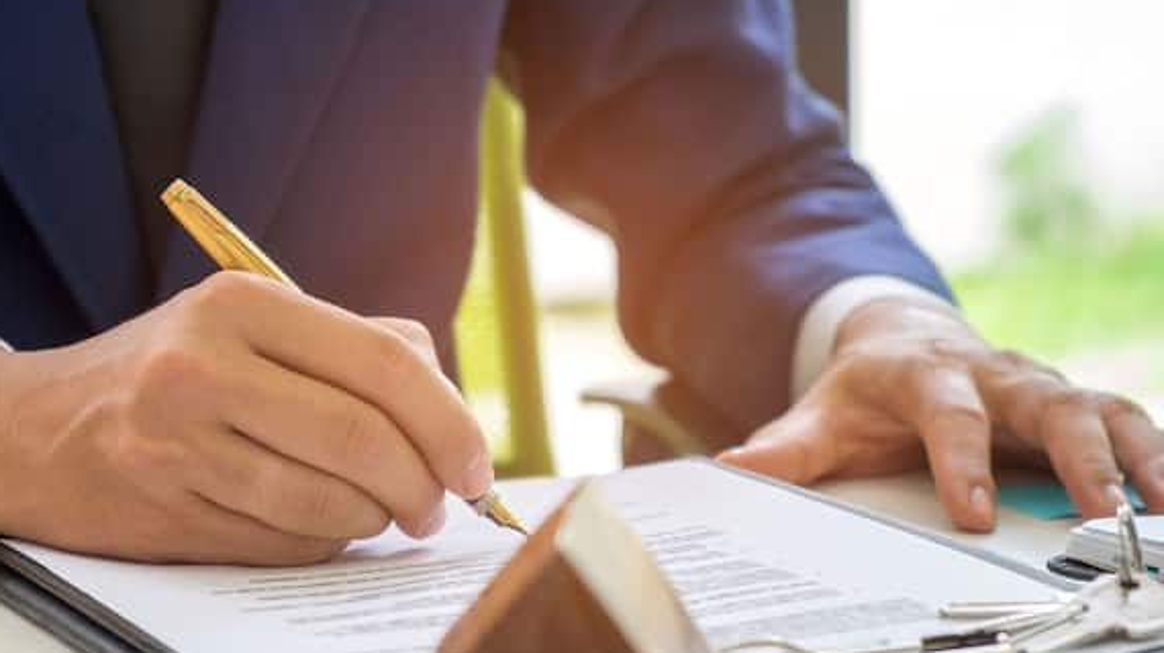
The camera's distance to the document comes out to 30 in.
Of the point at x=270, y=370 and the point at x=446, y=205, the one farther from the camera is the point at x=446, y=205.
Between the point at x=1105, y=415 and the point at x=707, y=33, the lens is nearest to the point at x=1105, y=415.
